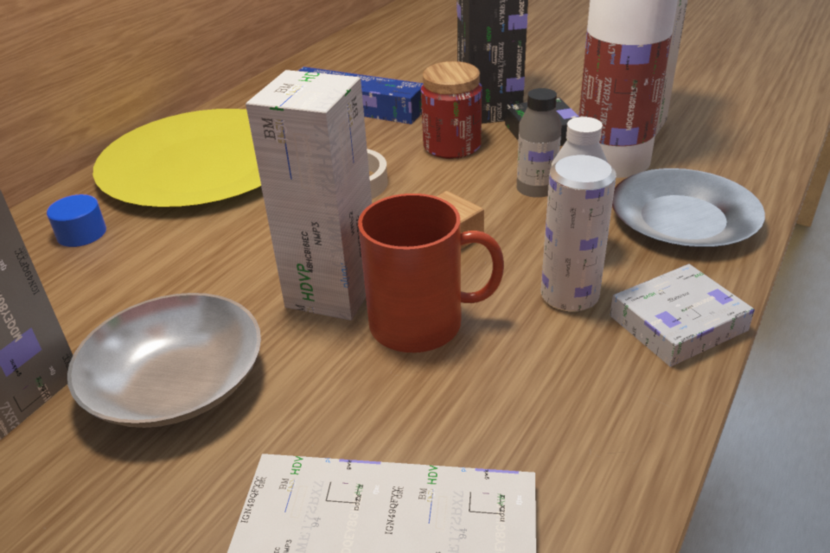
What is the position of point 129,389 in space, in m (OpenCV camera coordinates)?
(-0.234, 0.092, 0.609)

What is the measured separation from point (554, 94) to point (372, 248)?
31.0cm

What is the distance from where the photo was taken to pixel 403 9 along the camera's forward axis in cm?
137.2

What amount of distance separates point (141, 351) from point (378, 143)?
42.9cm

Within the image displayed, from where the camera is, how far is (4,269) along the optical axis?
1.778 feet

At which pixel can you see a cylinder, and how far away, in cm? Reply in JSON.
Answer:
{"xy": [76, 220], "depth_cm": 77.0}

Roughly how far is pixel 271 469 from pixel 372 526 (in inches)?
3.46

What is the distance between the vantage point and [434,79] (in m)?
0.853

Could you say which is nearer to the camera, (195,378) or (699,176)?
(195,378)

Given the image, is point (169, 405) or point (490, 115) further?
point (490, 115)

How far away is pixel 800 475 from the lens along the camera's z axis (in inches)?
51.32

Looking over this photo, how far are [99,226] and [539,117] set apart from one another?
481 mm

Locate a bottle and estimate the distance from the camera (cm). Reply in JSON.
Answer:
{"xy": [538, 143], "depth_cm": 78.7}

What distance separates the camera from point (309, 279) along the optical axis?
658 millimetres

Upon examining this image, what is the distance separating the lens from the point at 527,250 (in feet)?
2.454

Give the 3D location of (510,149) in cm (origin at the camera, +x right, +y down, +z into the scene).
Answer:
(11.8, -15.6, 91.9)

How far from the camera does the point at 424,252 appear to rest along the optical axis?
1.884 ft

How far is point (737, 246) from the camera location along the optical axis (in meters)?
0.737
